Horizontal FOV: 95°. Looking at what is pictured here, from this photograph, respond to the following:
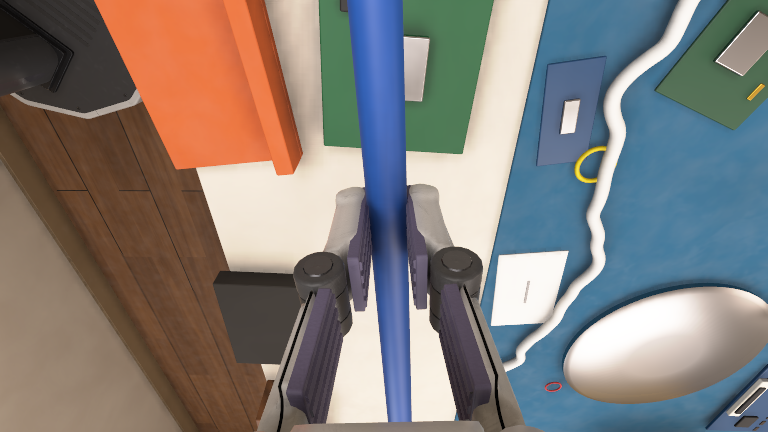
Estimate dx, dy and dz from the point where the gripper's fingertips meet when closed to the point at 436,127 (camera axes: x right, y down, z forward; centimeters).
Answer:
(5.6, -10.3, 25.2)

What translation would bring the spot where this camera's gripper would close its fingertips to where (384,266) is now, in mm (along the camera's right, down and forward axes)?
(-2, 15, 9)

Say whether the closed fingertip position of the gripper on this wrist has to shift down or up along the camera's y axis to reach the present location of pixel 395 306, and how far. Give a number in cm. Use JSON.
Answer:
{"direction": "down", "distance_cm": 3.4}

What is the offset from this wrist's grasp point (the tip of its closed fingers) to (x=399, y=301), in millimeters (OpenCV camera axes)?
(5, 32, 21)

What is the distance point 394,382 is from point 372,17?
17.4 cm

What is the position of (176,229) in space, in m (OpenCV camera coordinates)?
(-0.855, 0.056, 1.456)

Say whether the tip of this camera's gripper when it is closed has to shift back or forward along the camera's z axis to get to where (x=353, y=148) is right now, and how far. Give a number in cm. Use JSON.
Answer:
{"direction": "forward", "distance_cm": 29.7}

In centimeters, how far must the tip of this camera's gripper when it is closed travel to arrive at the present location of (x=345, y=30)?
27.3

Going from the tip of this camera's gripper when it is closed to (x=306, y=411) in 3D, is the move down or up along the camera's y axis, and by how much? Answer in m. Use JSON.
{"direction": "down", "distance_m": 0.036}

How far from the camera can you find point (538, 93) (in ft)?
1.278

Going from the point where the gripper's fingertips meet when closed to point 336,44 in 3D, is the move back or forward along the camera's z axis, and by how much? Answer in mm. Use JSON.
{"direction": "forward", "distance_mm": 206}

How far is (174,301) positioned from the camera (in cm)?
170.0

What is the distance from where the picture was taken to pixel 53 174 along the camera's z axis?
131.6 centimetres

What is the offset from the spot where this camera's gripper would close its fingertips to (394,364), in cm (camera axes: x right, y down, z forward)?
(0.4, 7.0, 4.6)

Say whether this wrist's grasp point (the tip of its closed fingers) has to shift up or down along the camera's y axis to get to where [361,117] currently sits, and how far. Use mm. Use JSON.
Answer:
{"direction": "up", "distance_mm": 38}

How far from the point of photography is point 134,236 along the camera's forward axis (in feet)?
4.850

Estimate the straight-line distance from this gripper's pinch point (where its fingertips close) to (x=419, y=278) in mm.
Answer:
31

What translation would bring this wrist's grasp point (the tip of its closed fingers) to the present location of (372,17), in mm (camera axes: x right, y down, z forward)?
(-5, -59, -42)
